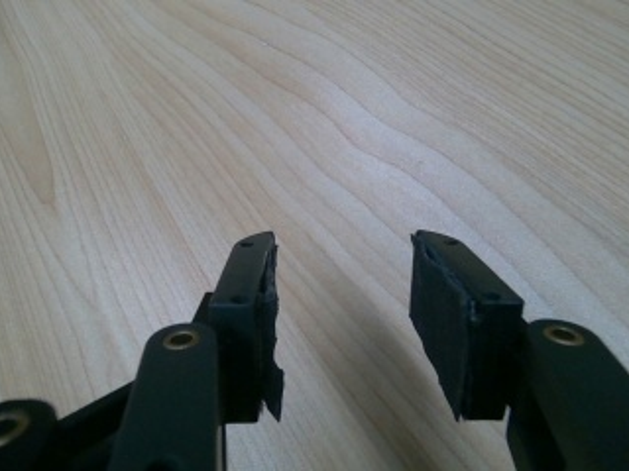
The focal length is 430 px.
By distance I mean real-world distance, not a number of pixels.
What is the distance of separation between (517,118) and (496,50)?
35 mm

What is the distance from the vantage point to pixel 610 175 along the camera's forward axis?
0.137 meters

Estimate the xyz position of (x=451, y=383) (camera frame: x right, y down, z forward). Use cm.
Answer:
(2.5, 2.7, 7.7)

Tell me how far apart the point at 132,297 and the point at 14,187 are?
3.22 inches

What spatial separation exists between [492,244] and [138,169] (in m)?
0.133

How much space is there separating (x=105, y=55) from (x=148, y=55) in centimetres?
2.4

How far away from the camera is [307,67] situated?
17.9cm

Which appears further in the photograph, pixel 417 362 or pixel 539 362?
pixel 417 362

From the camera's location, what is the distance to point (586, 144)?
0.143 m

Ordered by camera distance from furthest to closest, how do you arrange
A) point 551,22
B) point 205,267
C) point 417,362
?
point 551,22, point 205,267, point 417,362

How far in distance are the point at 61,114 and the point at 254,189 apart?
4.17 inches

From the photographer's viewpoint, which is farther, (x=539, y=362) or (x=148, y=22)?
(x=148, y=22)

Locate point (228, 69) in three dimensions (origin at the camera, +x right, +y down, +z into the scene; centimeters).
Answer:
(-3.7, -7.3, 18.6)

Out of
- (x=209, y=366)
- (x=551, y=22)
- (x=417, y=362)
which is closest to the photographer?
(x=209, y=366)

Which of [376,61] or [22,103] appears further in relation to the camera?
[22,103]

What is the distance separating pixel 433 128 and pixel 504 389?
10.6 cm

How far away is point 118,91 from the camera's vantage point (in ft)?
0.626

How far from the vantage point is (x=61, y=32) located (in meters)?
0.218

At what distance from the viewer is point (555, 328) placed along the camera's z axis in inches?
2.68

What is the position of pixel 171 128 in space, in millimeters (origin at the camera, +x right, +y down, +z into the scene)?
(-59, -44, 175)

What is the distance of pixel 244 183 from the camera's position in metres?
0.158

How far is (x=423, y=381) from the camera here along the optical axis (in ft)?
0.389

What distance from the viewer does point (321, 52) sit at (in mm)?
181
